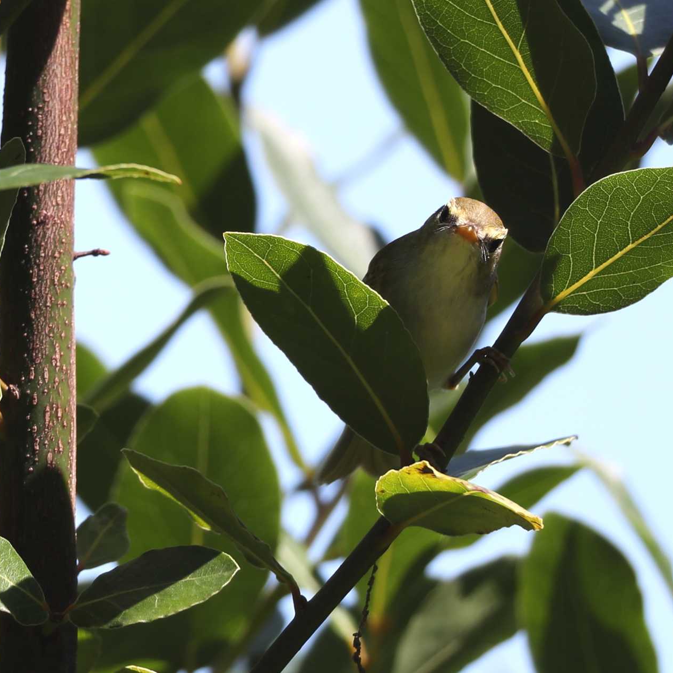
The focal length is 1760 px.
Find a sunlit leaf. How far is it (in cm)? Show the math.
Position in the image: (335, 335)
Opposite edges: (242, 233), (422, 433)
Apparent size = √((422 − 242)² + (433 − 233)²) = 269 px
Physical size ≈ 7.0 cm
Depth = focal length × physical size / apparent size = 1760 × 7.0 / 269 = 45.8 cm
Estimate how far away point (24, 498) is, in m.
0.430
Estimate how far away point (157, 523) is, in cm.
59.7
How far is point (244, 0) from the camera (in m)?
0.639
